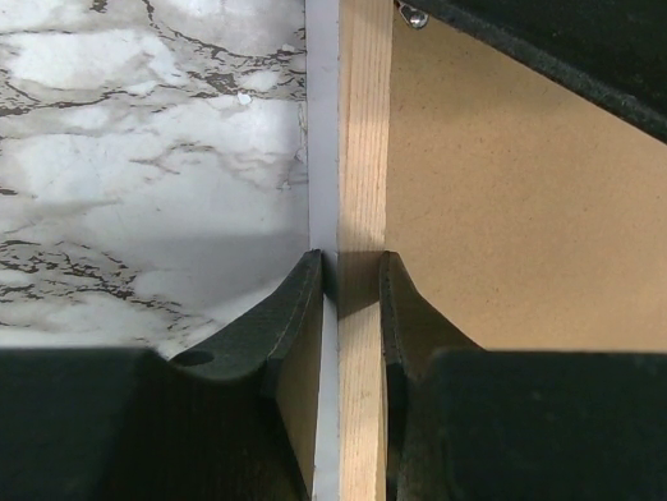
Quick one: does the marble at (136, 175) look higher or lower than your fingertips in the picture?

Higher

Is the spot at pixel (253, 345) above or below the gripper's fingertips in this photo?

Below

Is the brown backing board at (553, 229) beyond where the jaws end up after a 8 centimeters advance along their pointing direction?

No

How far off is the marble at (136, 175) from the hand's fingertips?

6.4 centimeters

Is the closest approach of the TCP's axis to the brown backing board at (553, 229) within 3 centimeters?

No

